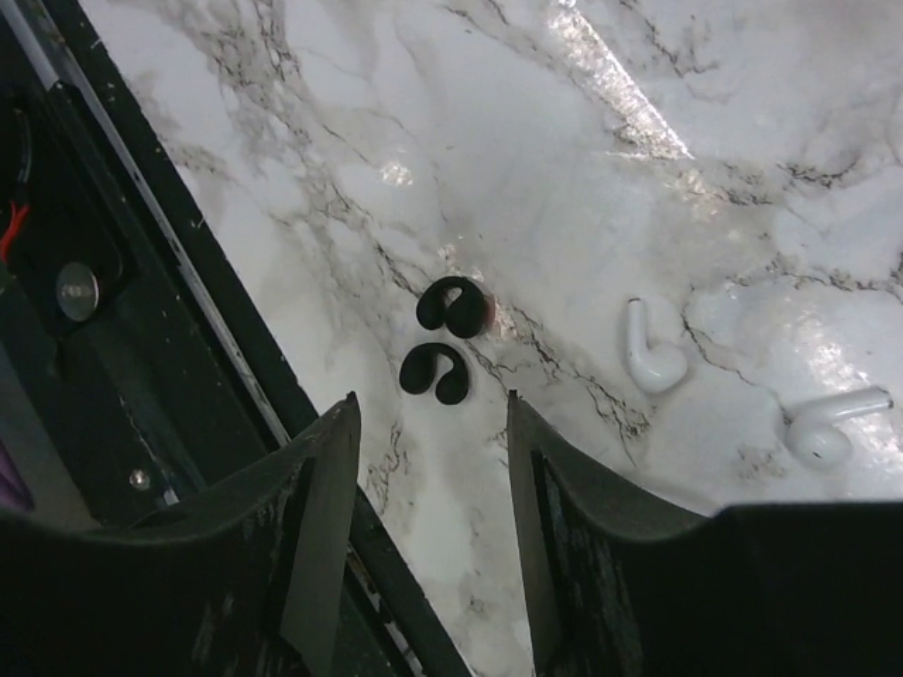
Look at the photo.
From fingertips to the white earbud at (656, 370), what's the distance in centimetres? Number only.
8.1
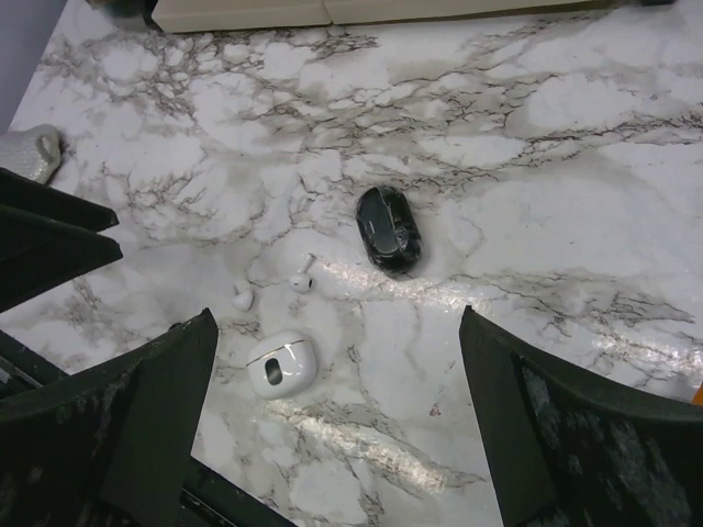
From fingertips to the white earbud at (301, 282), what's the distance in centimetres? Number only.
18.6
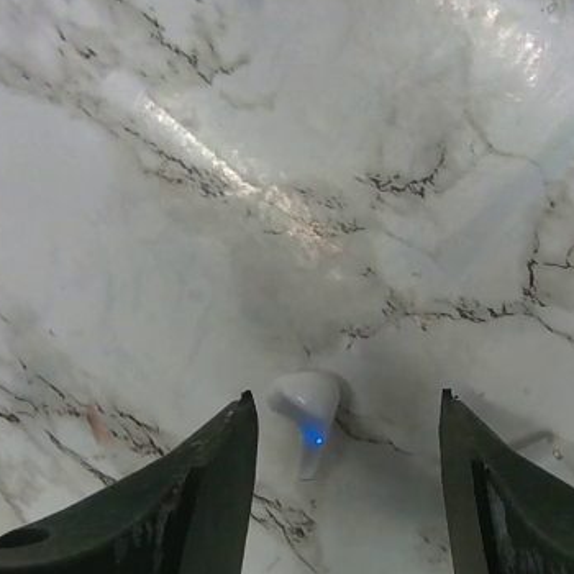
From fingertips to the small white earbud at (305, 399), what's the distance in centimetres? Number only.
2.3
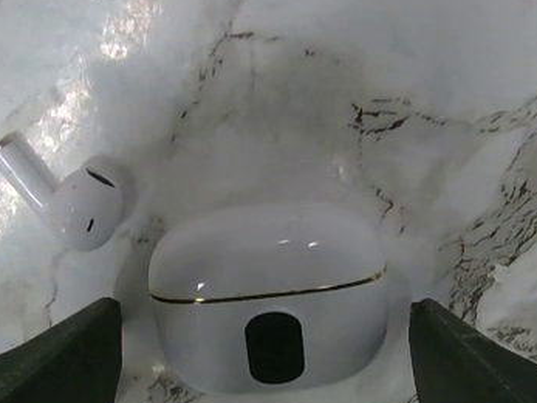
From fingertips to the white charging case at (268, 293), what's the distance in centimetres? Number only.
2.2
